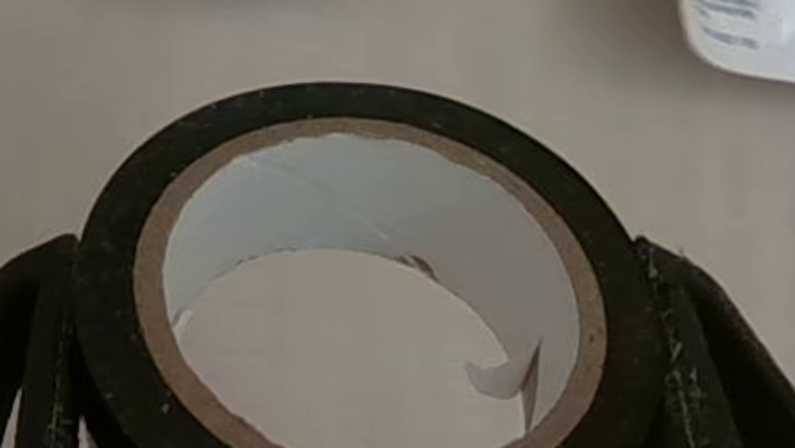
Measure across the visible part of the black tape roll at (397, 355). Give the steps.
Real size ≈ 5.1 cm
Endpoints: (84, 389), (656, 328)
Size in the image = √((656 - 84)² + (389 - 328)²) = 575 px
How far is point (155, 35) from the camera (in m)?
0.21
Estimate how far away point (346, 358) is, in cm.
21.7
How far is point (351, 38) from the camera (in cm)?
21.6
